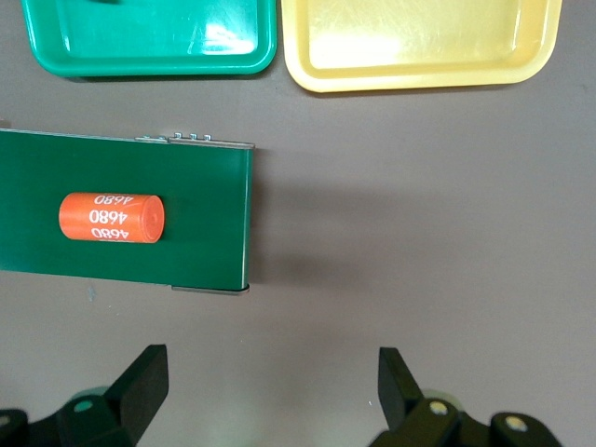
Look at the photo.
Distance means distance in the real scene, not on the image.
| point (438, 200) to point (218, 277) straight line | 0.26 meters |
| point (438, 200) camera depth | 0.42 meters |
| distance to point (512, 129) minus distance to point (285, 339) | -0.08 meters |
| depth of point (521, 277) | 0.44 meters |
